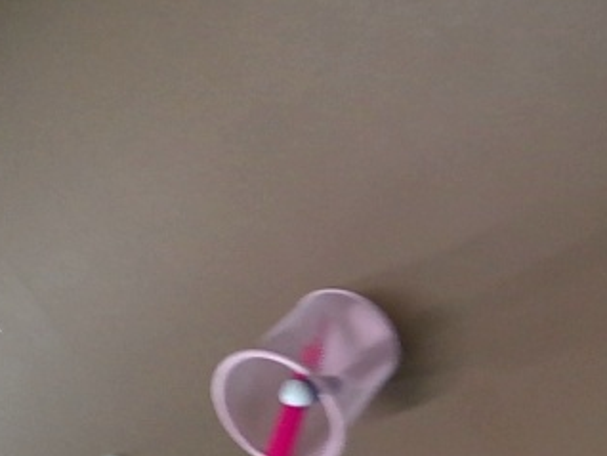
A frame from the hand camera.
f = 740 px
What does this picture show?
It shows a pale pink cup-shaped holder on a brownish surface, with a bright pink pen-like stick in it.
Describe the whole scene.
A pale pink, see-through holder stands near the bottom of the view on a mostly empty brownish-grey surface. A bright pink stick with a whitish rounded part is at its opening, and a soft shadow falls to the right. The picture is a little blurry.
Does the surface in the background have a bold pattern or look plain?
It looks plain, with no bold pattern.
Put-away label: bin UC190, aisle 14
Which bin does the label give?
The label gives bin UC190.
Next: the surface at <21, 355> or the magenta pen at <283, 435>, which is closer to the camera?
The magenta pen at <283, 435>.
